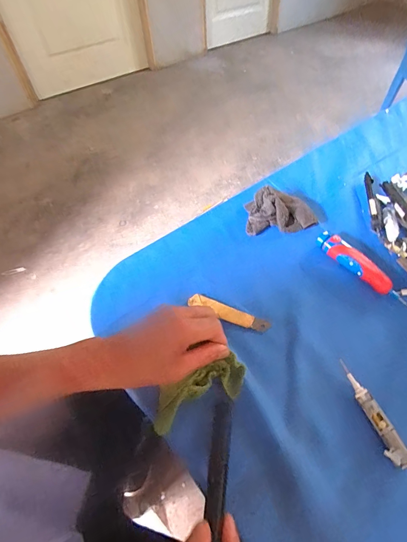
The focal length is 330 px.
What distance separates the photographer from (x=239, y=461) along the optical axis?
34.0 cm

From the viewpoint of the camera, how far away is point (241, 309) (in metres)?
0.457

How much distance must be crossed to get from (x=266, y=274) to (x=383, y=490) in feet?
0.965

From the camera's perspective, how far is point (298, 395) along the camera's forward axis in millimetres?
383

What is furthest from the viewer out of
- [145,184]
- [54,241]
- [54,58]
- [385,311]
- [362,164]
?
[54,58]

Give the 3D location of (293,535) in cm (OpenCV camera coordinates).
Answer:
(8.7, 25.0, 30.7)

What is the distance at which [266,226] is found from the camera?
538 mm

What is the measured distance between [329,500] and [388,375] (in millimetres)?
159

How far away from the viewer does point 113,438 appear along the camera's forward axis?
1.832 ft

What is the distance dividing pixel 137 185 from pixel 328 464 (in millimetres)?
1443

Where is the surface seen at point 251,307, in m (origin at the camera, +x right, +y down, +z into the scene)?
(0.070, 0.050, 0.460)

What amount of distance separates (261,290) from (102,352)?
230 mm

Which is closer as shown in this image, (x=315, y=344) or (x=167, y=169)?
(x=315, y=344)

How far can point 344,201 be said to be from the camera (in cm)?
57.7

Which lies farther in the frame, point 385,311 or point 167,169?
point 167,169

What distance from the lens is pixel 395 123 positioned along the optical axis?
71.0cm

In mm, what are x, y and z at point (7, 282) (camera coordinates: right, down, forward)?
(-698, 41, 1312)

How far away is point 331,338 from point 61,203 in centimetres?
144.7

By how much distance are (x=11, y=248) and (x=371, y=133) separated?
138.0cm

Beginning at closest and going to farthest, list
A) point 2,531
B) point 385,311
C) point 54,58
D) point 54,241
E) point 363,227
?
point 2,531 → point 385,311 → point 363,227 → point 54,241 → point 54,58

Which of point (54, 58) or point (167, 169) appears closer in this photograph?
point (167, 169)

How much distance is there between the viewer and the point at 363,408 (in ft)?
1.164

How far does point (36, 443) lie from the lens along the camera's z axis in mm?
538
